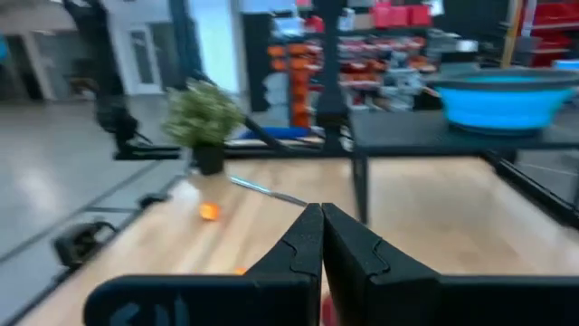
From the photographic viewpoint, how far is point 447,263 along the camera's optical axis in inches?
15.12

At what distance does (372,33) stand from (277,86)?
100.6cm

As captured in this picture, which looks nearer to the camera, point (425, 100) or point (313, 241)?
point (313, 241)

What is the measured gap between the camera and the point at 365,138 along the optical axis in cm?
45.9

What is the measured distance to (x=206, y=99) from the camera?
0.62 metres

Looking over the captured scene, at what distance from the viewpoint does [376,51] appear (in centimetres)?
212.6

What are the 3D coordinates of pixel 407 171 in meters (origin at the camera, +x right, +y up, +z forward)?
(0.265, -0.015, 0.660)

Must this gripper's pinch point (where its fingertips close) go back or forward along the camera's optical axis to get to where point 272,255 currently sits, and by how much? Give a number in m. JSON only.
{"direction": "back", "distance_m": 0.043}

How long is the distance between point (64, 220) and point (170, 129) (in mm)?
2098

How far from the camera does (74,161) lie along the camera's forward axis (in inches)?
130.90

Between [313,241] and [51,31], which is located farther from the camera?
[51,31]

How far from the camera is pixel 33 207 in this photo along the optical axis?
7.542 feet

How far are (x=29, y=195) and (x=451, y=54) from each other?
3.60 metres

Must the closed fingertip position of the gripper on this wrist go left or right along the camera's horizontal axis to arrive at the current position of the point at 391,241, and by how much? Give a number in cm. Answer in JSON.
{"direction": "right", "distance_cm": 13.9}

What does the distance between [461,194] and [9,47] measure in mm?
6427

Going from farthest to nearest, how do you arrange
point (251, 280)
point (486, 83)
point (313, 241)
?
point (486, 83)
point (313, 241)
point (251, 280)

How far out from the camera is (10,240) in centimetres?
188.0

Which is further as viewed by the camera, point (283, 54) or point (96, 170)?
point (96, 170)

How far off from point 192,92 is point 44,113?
6.19 m

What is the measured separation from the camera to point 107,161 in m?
3.30

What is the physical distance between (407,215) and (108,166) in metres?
3.42

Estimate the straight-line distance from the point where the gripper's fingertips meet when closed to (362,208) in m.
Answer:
0.38

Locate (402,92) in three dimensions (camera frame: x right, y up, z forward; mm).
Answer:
(822, 530, 2144)

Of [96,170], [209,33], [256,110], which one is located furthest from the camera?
[209,33]

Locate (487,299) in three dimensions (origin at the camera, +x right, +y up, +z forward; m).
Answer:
(0.024, -0.016, 0.035)

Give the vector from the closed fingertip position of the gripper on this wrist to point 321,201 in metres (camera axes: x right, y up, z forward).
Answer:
(0.049, -0.051, 0.450)

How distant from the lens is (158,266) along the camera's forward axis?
0.41 metres
